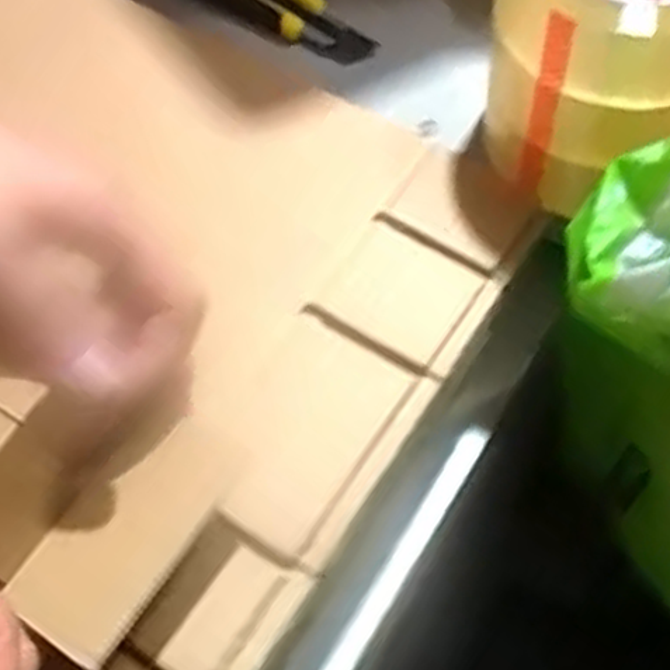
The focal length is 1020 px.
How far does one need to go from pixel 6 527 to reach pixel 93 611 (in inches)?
1.85

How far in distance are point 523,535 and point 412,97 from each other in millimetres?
824

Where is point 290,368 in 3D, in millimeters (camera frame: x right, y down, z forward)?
(-20, 15, 455)

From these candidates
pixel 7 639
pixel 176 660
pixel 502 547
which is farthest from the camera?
pixel 502 547

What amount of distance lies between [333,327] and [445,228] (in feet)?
0.243

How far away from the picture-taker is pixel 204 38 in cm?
55.4

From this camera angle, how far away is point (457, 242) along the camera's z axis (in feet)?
1.563

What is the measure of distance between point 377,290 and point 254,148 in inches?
4.08

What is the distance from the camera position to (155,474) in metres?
0.426

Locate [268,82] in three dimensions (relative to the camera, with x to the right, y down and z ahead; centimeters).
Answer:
(-3.5, -13.3, 53.6)

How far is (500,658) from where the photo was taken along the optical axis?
1.234 meters

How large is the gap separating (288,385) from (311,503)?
56 millimetres

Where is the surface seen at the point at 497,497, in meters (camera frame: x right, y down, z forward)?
(0.202, 0.202, 1.266)

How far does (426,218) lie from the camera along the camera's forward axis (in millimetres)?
482

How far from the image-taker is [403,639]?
1291 mm

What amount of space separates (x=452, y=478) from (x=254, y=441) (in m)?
0.140

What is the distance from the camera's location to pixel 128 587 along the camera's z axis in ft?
1.325

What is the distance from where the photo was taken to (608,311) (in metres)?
0.384

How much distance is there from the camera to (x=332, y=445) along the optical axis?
43.4 centimetres

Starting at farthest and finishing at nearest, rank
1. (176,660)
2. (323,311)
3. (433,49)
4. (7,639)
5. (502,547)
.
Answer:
1. (502,547)
2. (433,49)
3. (323,311)
4. (176,660)
5. (7,639)

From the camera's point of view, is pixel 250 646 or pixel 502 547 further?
pixel 502 547

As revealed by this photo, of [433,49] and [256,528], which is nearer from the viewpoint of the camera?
[256,528]
